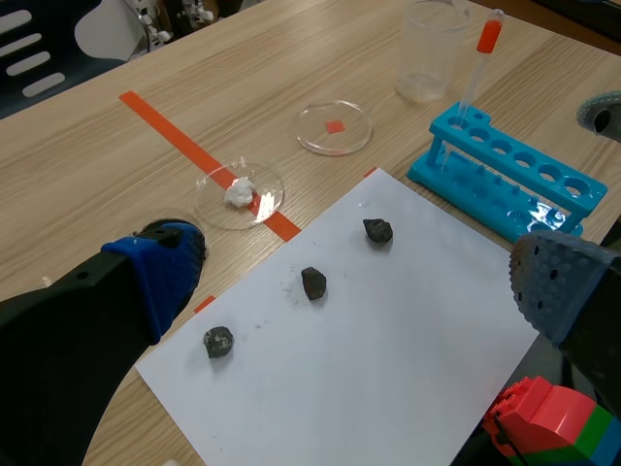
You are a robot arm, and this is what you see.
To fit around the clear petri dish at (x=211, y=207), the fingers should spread 93 mm.
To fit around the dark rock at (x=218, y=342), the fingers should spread 22 mm.
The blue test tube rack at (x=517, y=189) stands 74 mm high.
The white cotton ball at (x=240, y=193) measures 30 mm across.
